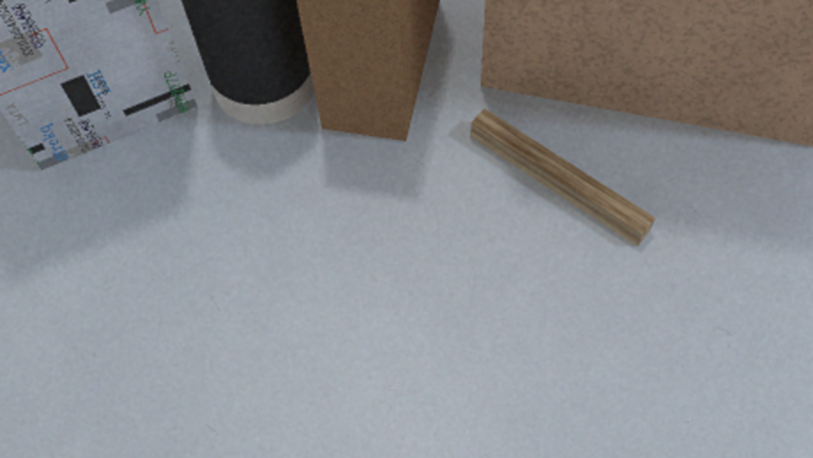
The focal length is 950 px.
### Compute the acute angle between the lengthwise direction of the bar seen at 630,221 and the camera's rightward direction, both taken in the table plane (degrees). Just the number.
40

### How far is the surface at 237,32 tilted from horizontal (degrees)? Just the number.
90

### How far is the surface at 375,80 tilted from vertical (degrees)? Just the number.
0

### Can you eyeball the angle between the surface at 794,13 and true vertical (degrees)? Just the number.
0

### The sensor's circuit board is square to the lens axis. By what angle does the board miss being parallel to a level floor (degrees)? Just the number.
30

